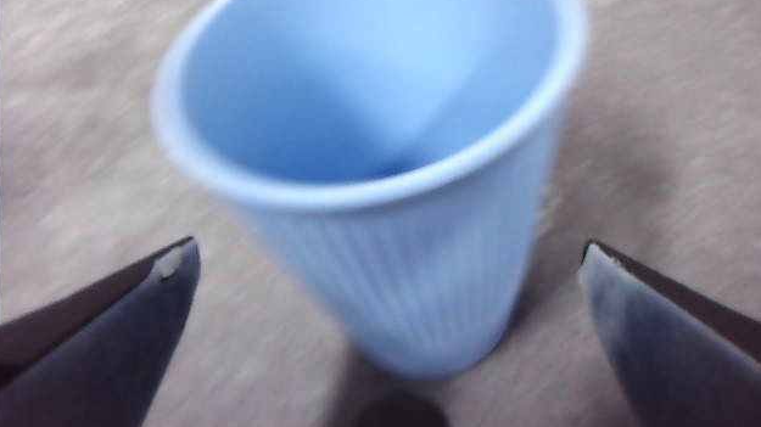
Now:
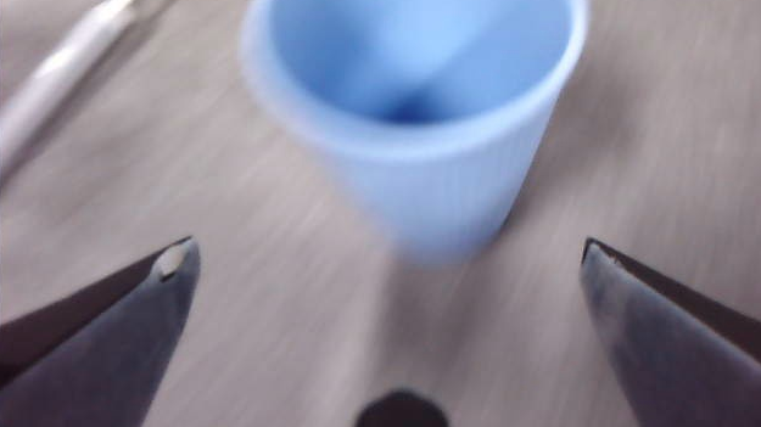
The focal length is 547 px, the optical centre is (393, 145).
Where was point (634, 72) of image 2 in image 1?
[655, 153]
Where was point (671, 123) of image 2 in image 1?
[706, 212]
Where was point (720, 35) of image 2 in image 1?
[752, 107]
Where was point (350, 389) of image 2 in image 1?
out of view
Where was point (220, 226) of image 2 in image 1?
hidden
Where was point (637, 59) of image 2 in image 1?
[657, 138]
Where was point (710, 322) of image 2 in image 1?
on the gripper
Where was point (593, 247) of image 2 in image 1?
on the gripper
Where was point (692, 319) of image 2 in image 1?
on the gripper
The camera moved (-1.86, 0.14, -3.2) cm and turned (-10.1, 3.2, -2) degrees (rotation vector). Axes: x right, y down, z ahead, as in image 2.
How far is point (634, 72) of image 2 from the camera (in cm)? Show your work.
Same point in image 1: (655, 153)
Lens distortion: small
Without the rotation = (655, 153) rotated by (10.1, -3.2, 2) degrees = (622, 65)
Disparity in x = 622 − 634 = -12 px
Pixels from centre = 622 − 393 = 229 px
Depth = (focal length × move right − pixels from centre × move ahead) ÷ disparity = (547 × (-1.86) − 229 × (-3.2)) ÷ (-12) = (-1017.42 − (-732.8)) ÷ (-12) = -284.62 ÷ (-12) = 23.7 cm
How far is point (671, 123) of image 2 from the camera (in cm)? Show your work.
Same point in image 1: (706, 212)
Lens distortion: small
Without the rotation = (706, 212) rotated by (10.1, -3.2, 2) degrees = (664, 125)
Disparity in x = 664 − 671 = -7 px, too small to triangulate
Depth by eye ≈ 22.7 cm
